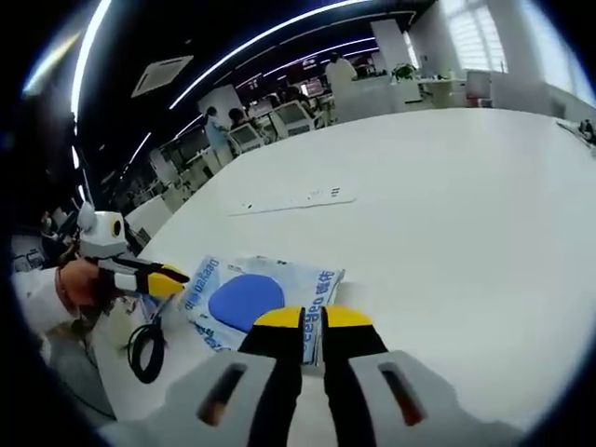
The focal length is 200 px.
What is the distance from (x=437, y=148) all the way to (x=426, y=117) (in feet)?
0.99

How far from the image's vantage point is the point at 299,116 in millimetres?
2291

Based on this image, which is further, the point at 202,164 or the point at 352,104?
the point at 202,164

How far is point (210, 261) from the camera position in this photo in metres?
0.27

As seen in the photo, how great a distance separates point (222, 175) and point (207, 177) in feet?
14.25

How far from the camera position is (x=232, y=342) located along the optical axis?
0.526 feet

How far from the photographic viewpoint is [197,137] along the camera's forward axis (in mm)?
4699

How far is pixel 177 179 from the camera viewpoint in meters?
4.04

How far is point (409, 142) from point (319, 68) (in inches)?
116.89

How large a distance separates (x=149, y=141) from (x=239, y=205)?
5.88 m

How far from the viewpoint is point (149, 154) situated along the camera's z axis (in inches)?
155.56

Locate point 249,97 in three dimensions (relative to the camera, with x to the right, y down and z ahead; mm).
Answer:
(-1048, -2145, 2904)

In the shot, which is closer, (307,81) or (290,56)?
(307,81)

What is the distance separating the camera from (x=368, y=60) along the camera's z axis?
152.46 inches

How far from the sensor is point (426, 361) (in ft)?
0.33

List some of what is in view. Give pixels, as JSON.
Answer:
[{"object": "coiled black cable", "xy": [146, 350]}]

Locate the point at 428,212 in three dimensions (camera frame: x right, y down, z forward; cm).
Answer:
(15.9, -0.6, 22.3)

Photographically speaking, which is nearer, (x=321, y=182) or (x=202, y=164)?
(x=321, y=182)
